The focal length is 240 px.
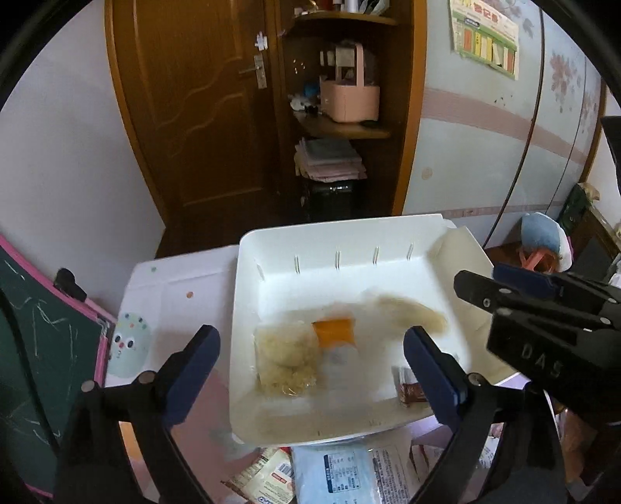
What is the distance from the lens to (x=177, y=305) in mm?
328

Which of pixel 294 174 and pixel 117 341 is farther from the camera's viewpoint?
pixel 294 174

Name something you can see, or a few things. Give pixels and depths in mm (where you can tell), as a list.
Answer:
- pale long bread-like snack [412, 309]: 289 mm
- orange-and-clear packet [335, 333]
- blue-white pack [342, 475]
- white bin [249, 302]: 269 mm
- small brown wrapper [407, 389]: 227 mm
- chalkboard [42, 348]

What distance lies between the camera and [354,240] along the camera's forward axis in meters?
0.323

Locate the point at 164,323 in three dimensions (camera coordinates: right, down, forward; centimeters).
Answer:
(-21.6, 9.1, 30.7)

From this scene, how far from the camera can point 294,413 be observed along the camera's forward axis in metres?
0.224

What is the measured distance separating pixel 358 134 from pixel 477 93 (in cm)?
50.9

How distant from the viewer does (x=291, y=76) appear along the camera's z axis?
0.913 meters

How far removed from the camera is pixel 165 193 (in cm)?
126.1

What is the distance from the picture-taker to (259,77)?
89.7cm

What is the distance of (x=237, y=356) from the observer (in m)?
0.194

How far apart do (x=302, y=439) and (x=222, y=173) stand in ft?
4.578

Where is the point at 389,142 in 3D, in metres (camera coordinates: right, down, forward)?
(0.288, -0.427, 0.736)

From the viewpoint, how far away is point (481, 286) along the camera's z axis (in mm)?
113

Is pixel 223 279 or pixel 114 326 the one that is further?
pixel 114 326

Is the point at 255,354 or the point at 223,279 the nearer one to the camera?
the point at 255,354

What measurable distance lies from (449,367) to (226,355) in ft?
0.877

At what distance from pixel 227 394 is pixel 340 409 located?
0.132 m
